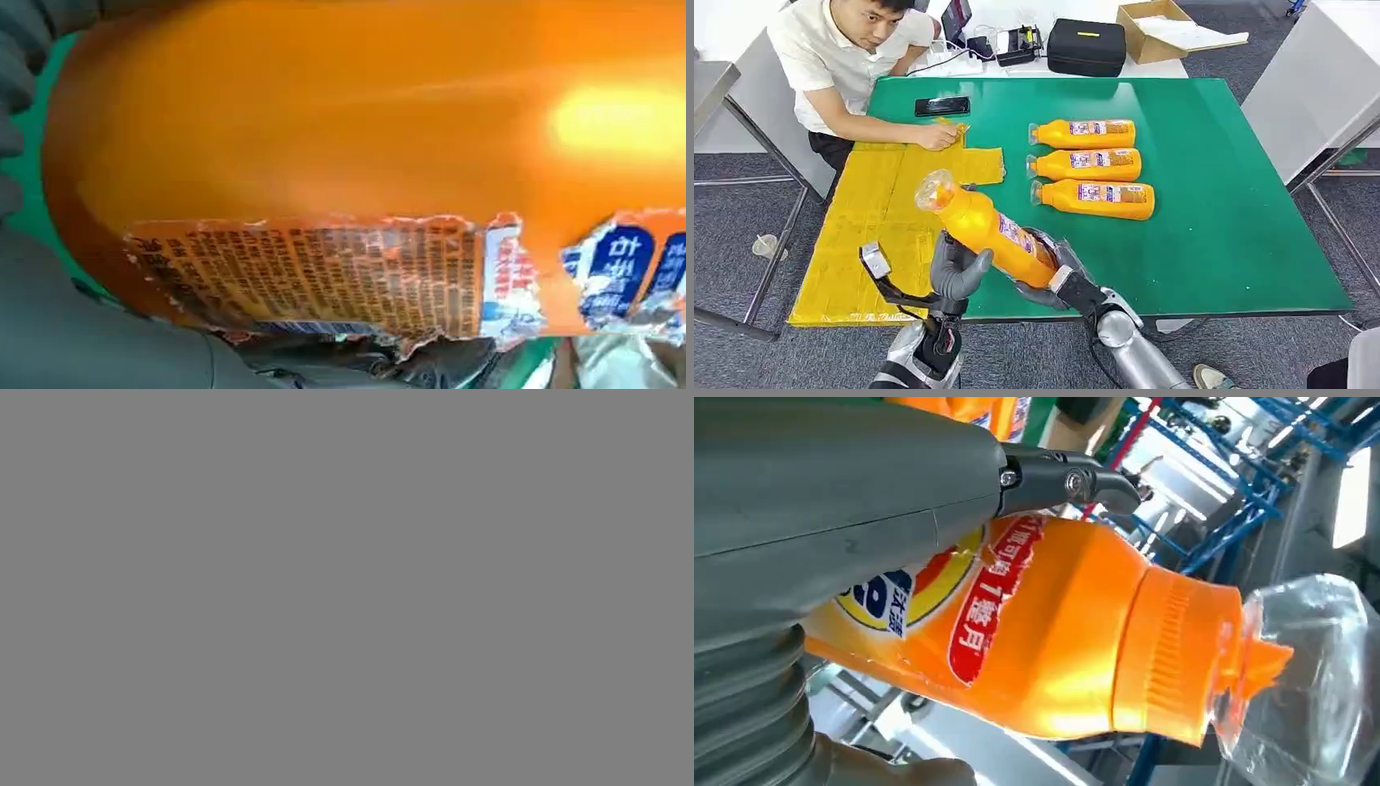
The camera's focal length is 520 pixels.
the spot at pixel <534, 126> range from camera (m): 0.081
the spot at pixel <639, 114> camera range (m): 0.079
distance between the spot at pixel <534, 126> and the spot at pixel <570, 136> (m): 0.006
